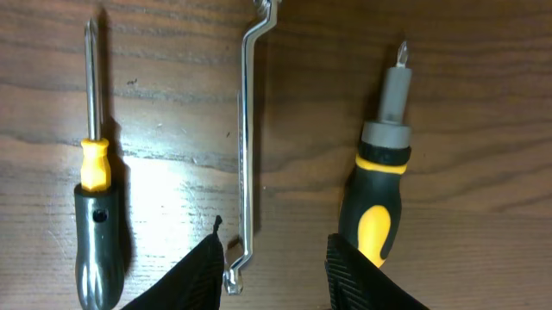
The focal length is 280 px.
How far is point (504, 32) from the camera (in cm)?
14.0
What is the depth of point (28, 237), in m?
0.149
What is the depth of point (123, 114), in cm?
13.1
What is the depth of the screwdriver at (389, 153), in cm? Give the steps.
Real size ≈ 2.4 cm
Edge pixels: (358, 147), (409, 158)
Size in the image = sqrt((409 - 358)^2 + (158 - 147)^2) = 52 px
Distance = focal length * real size / size in the image = 280 * 2.4 / 52 = 12.9 cm
